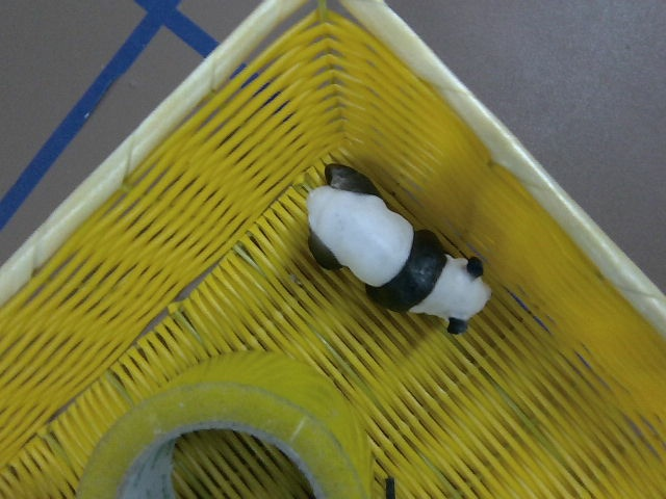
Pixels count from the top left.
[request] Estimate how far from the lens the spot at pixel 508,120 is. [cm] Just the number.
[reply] 22.2
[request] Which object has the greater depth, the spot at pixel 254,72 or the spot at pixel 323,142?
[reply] spot at pixel 323,142
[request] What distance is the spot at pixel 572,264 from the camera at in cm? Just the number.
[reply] 16.2
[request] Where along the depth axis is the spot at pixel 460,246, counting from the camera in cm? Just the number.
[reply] 21.5
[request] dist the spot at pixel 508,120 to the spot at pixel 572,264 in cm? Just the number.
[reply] 8.8
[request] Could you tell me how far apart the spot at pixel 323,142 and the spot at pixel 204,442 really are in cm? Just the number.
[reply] 14.8
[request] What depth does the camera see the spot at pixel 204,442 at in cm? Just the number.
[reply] 22.3
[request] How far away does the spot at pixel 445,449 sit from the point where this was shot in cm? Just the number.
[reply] 21.5
